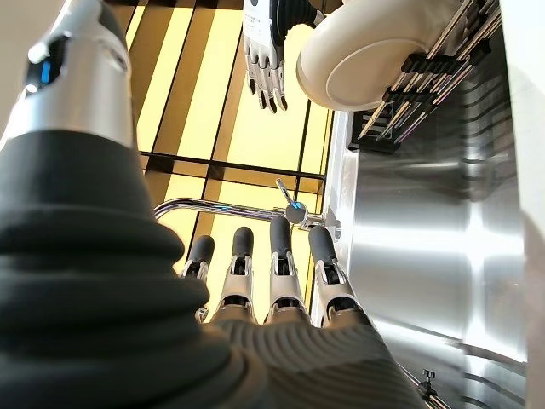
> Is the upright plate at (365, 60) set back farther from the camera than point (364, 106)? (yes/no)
No.
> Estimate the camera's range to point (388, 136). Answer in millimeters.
Approximately 459 mm.
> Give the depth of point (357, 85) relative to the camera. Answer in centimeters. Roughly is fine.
Approximately 35 cm.
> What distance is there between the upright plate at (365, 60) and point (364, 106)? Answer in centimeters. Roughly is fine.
Approximately 10 cm.
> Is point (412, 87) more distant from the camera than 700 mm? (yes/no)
No.
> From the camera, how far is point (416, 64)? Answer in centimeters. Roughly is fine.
Approximately 30 cm.
